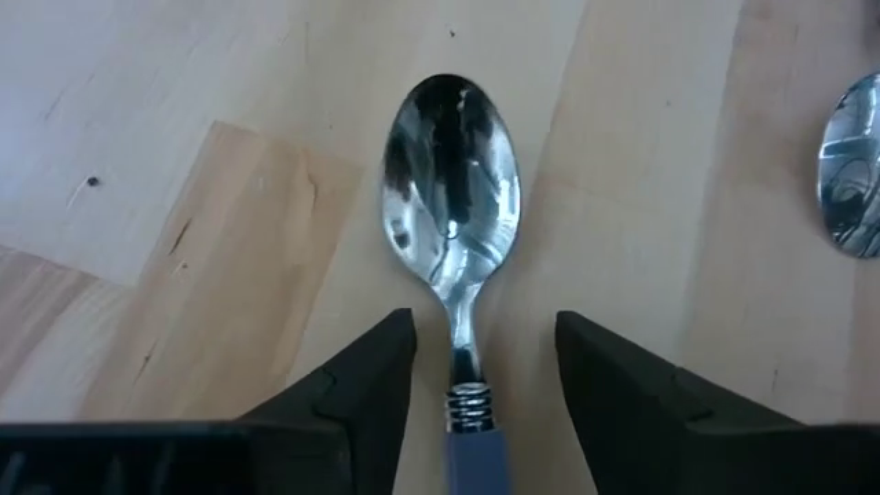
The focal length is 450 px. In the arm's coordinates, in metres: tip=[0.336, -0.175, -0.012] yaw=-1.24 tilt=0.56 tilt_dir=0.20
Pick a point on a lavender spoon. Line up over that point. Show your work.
Lavender spoon: pixel (453, 206)
Going straight down, the gripper lands at: (484, 329)
Gap right in the picture ~ -0.009 m
Gap up in the picture ~ 0.026 m
Picture right, in the arm's axes = (cos(yaw), sin(yaw)) = (cos(-1.24), sin(-1.24)) = (0.325, -0.946)
Picture up, in the arm's axes = (-sin(yaw), cos(yaw)) = (0.946, 0.325)
Move = gap right * picture right + gap up * picture up = -0.009 * (0.325, -0.946) + 0.026 * (0.946, 0.325) = (0.022, 0.017) m
Goal = tip + move = (0.336, -0.175) + (0.022, 0.017) = (0.358, -0.158) m
Distance to move = sqrt(0.022**2 + 0.017**2) = 0.028 m
Lined up to begin with (within 0.02 m)? 0.028 >= 0.02, so no
